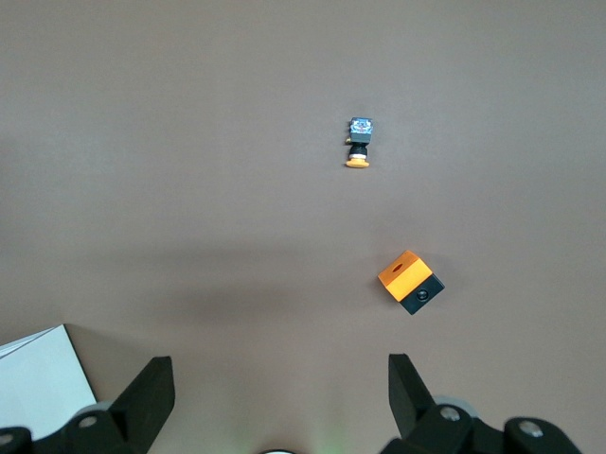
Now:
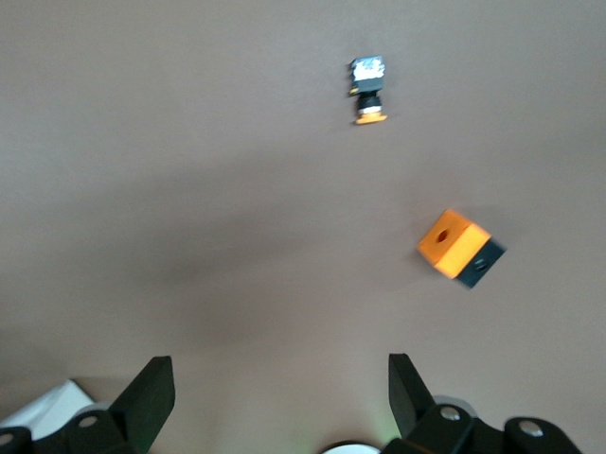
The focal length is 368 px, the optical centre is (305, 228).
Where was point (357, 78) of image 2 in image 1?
[352, 131]
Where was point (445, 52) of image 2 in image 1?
[422, 128]
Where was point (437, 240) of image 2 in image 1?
[393, 271]
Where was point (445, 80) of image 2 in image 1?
[419, 149]
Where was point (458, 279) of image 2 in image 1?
[403, 304]
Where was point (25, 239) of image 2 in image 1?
[71, 196]
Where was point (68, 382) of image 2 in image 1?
[61, 325]
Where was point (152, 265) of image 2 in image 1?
[161, 240]
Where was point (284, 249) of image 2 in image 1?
[269, 252]
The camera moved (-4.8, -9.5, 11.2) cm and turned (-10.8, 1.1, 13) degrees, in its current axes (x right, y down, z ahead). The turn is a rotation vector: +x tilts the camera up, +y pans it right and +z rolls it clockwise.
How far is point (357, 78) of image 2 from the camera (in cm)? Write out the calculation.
Same point in image 1: (352, 131)
Lens distortion: small
Corrected for the turn = (352, 131) rotated by (10.8, -1.1, -13) degrees = (315, 45)
Shift in x = 315 - 357 = -42 px
Pixels from centre = 315 - 305 = 10 px
Depth = (focal length * move right - pixels from centre * move ahead) / shift = (368 * (-4.8) - 10 * 11.2) / (-42) = (-1766.4 - 112) / (-42) = -1878.4 / (-42) = 44.7 cm
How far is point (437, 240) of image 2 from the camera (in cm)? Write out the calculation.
Same point in image 1: (393, 271)
Lens distortion: small
Corrected for the turn = (393, 271) rotated by (10.8, -1.1, -13) degrees = (385, 182)
Shift in y = 182 - 240 = -58 px
Pixels from centre = 182 - 228 = -46 px
Depth = (focal length * move down - pixels from centre * move ahead) / shift = (368 * (-9.5) - (-46) * 11.2) / (-58) = (-3496 - (-515.2)) / (-58) = -2980.8 / (-58) = 51.4 cm
